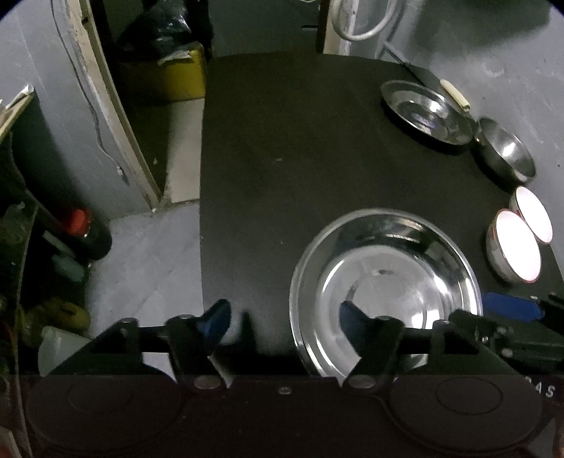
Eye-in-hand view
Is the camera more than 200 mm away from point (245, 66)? Yep.
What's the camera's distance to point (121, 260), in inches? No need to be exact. Approximately 38 in.
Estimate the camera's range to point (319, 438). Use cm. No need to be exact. Approximately 4 cm.
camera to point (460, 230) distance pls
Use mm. Approximately 230 mm.
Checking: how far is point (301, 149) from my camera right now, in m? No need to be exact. Approximately 0.26 m.
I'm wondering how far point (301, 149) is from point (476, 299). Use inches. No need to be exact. Approximately 9 in.
